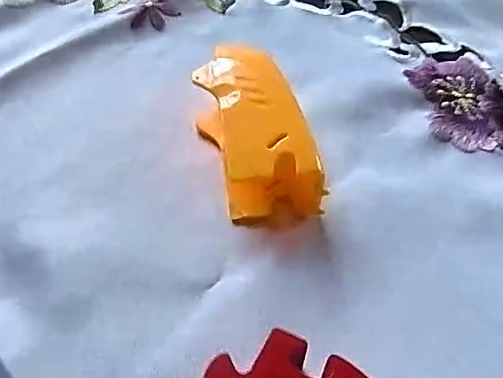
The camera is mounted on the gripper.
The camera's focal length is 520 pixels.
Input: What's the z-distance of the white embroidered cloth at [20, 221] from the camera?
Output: 14.6 centimetres.
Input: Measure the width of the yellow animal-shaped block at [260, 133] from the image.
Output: 2.8 centimetres.
